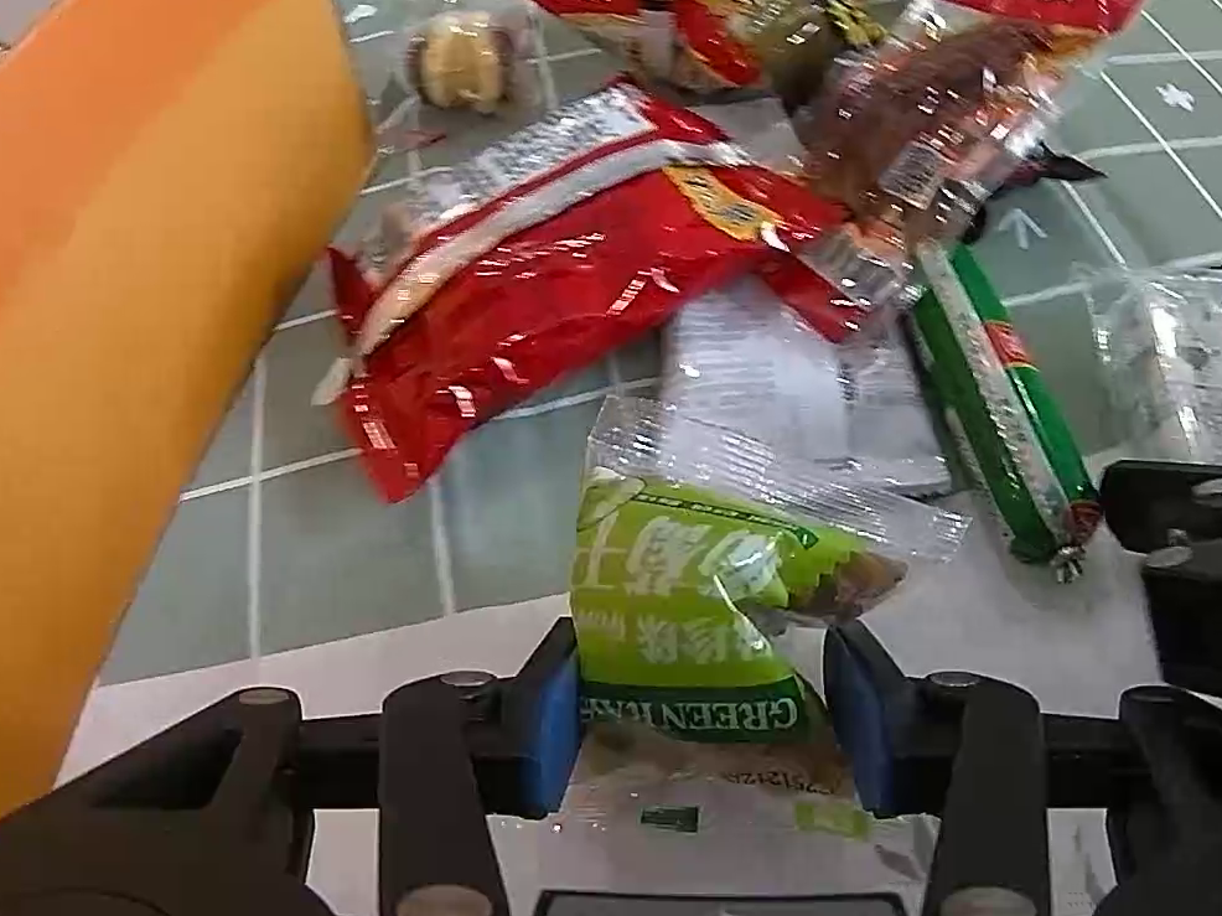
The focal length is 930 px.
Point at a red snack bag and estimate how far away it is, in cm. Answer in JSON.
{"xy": [567, 255], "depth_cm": 20.2}
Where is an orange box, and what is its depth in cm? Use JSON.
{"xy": [3, 289], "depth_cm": 13.8}
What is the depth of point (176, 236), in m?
0.188
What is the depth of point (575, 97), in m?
0.287
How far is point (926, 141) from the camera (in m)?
0.213
